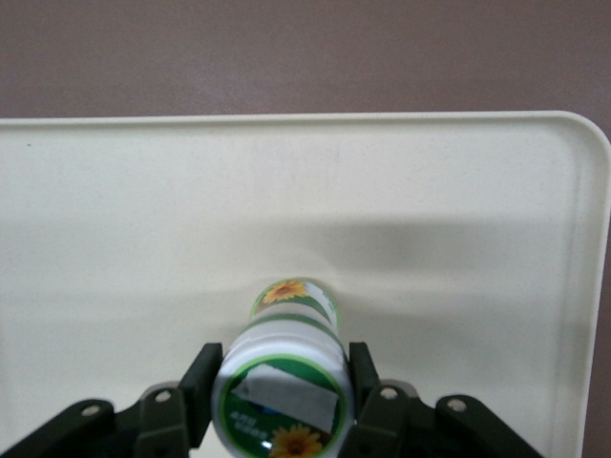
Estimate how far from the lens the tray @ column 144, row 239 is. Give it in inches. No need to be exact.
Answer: 9 in
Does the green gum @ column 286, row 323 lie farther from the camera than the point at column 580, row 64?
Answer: no
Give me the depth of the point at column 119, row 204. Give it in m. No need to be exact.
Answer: 0.22 m
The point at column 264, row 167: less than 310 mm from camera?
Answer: yes
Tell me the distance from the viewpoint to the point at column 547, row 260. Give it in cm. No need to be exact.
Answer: 22 cm
